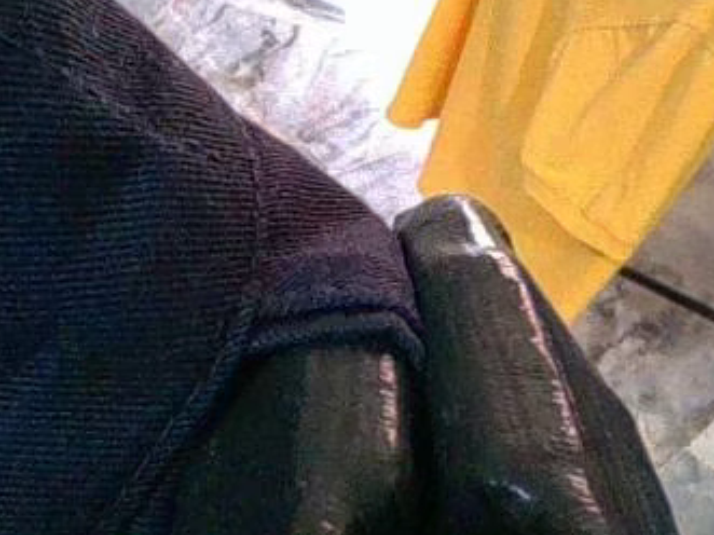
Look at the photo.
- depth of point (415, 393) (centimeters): 6.7
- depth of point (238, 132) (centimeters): 7.5
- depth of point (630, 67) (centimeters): 61.7
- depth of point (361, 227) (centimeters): 8.1
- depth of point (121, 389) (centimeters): 6.9
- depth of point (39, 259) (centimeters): 6.7
